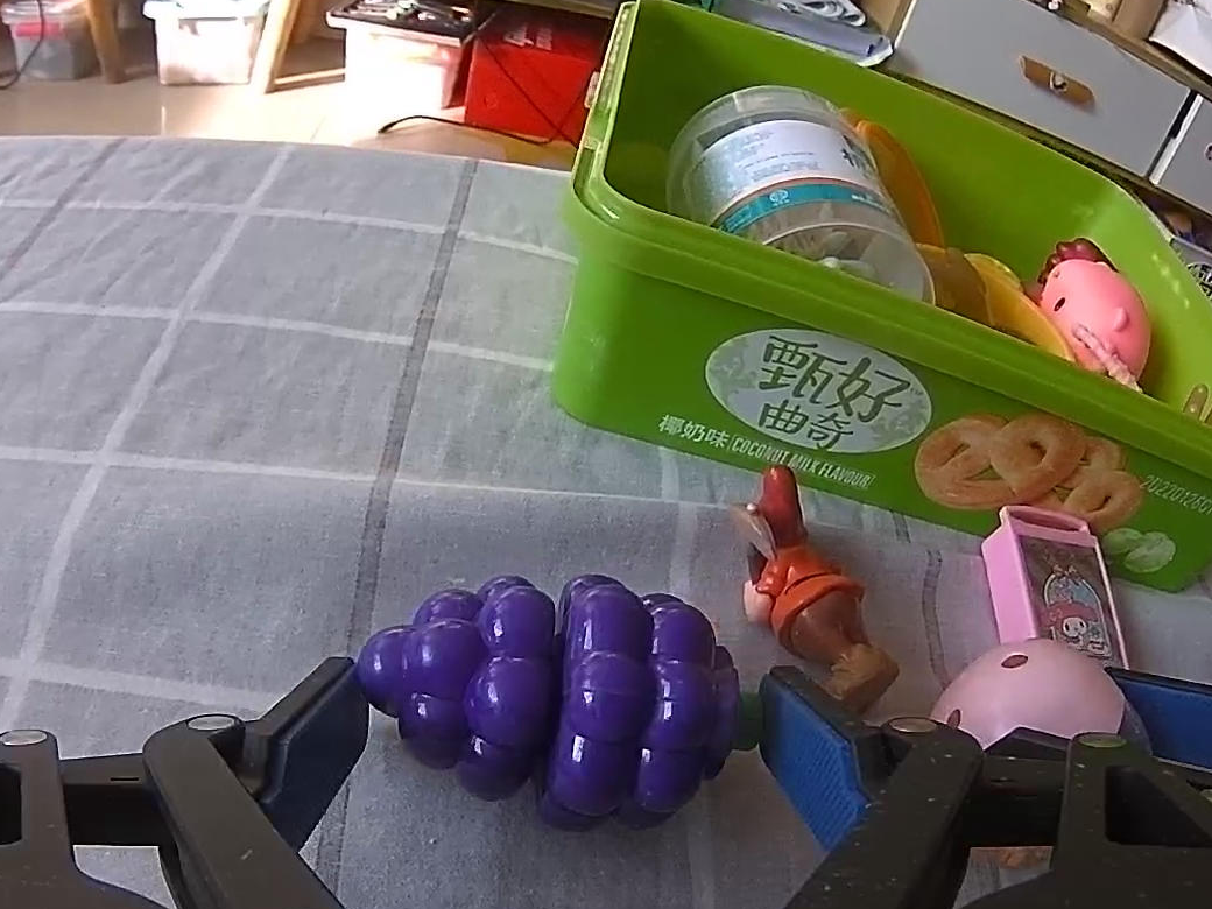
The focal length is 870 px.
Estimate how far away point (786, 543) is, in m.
0.196
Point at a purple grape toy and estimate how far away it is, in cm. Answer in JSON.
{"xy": [600, 696], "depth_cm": 12.8}
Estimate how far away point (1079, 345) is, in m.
0.269
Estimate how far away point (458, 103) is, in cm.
104.8
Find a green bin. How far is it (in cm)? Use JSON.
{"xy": [710, 344], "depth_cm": 20.6}
